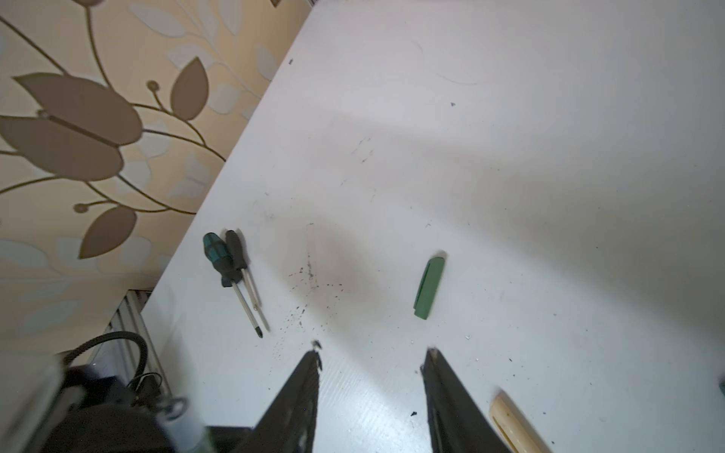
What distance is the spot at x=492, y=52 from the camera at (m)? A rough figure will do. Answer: 0.30 meters.
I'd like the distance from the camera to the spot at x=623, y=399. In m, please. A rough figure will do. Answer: 0.17 meters.
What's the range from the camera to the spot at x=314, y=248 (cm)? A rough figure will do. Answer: 34 centimeters.
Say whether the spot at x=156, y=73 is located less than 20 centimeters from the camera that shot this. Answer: No.
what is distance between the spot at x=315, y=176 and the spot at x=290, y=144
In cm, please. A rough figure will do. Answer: 9 centimeters.
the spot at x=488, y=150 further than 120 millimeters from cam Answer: Yes.
